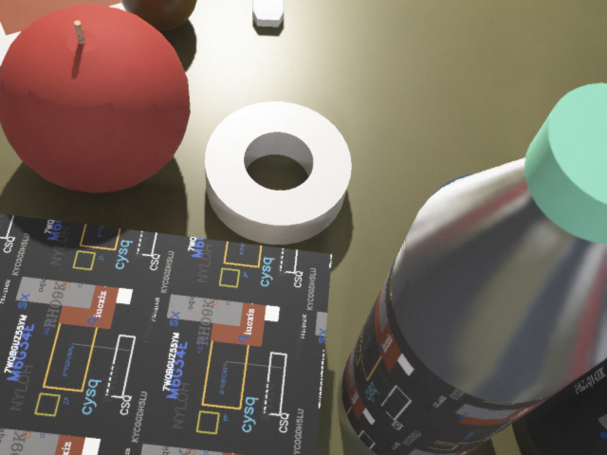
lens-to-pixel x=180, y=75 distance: 312 millimetres
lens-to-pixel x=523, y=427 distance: 299 millimetres
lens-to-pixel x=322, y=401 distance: 307 millimetres
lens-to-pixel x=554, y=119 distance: 144 millimetres
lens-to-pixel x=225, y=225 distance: 341 millimetres
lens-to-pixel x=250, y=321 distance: 286 millimetres
